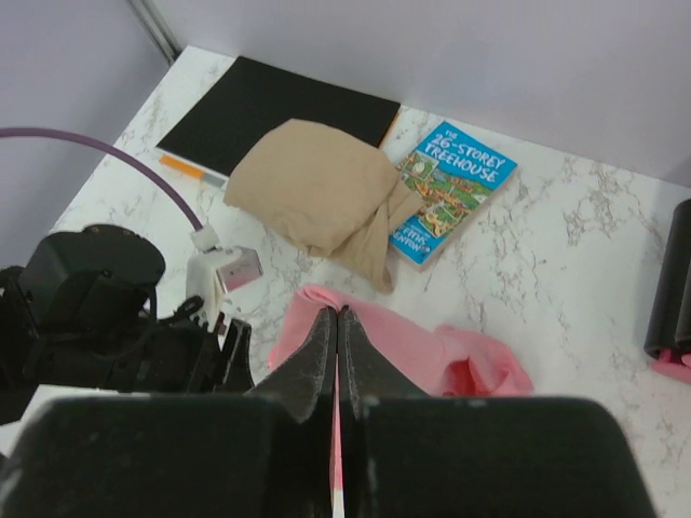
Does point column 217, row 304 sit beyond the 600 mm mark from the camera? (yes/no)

No

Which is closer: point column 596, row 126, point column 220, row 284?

Point column 220, row 284

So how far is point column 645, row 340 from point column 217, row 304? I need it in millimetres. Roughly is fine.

Approximately 485 mm

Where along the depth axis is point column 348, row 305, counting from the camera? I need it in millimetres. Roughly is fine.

Approximately 147 mm

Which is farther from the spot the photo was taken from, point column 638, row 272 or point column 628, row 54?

Point column 638, row 272

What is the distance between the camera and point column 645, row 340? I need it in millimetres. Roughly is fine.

Approximately 492 mm

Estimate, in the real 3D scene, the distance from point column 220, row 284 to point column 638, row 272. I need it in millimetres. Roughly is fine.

Approximately 501 mm

